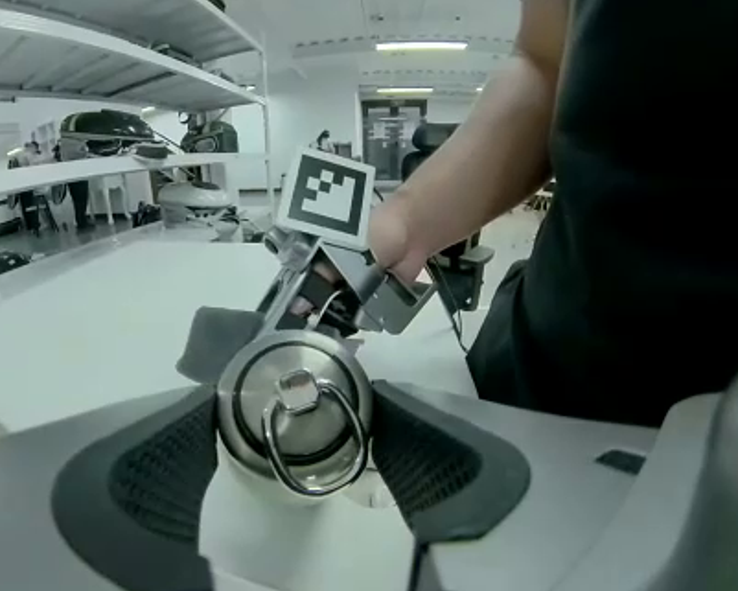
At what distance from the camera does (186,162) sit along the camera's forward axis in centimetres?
92.2

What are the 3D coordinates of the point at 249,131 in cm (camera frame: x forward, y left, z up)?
(444.6, 220.8, 319.3)

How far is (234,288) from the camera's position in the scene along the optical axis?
1.406ft

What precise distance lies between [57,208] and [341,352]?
521.4 centimetres

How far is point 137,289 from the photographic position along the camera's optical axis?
38.5cm

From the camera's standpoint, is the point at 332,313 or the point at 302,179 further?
the point at 332,313

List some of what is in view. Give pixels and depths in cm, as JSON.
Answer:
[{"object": "drink container", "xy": [291, 405], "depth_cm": 8.0}]

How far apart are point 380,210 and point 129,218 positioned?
4525 millimetres

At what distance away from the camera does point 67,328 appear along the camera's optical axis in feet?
0.84

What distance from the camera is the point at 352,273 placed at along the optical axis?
7.67 inches

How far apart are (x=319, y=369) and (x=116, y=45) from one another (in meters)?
1.14

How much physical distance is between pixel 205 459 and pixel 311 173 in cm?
17.7

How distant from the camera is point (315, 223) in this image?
18.2 centimetres

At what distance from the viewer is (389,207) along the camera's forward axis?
23.9cm

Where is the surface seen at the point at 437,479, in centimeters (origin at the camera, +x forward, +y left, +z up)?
(6.9, -1.9, -4.8)

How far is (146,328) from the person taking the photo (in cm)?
29.9

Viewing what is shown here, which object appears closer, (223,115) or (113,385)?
(113,385)
